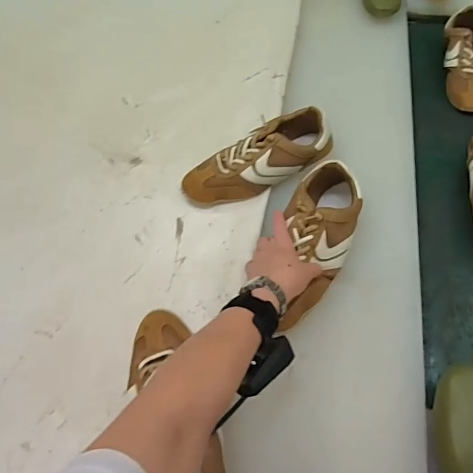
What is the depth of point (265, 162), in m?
0.641
